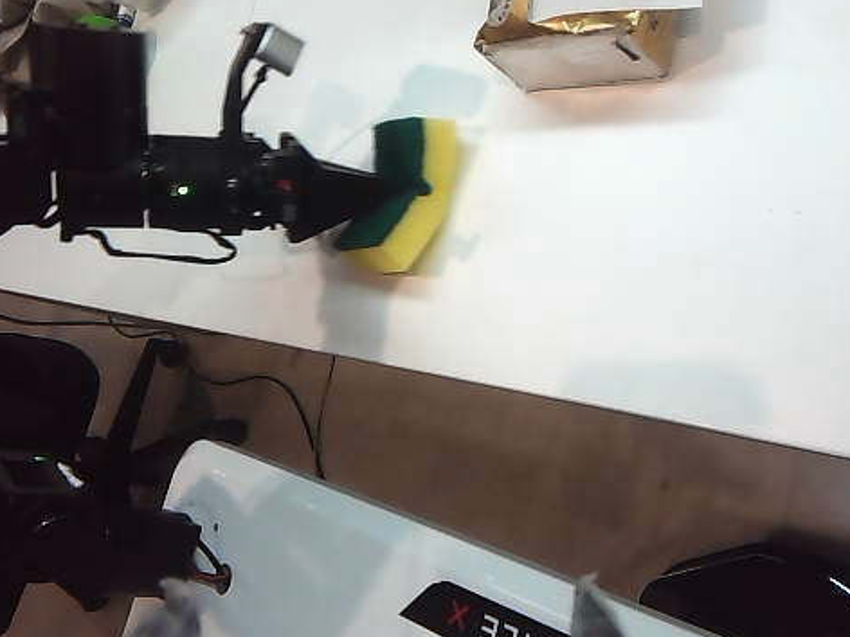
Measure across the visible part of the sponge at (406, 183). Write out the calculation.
Actual size ≈ 10.3 cm
Opposite edges: (376, 271), (429, 119)
Apparent size = sqrt((429 - 376)^2 + (271 - 119)^2) = 161 px
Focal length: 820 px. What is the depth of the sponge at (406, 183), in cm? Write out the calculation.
Distance = focal length * actual size / apparent size = 820 * 10.3 / 161 = 52.5 cm
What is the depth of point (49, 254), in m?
0.93
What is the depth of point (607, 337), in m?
0.42
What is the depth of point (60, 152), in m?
0.45
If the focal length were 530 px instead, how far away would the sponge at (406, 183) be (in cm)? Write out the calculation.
Distance = focal length * actual size / apparent size = 530 * 10.3 / 161 = 33.9 cm
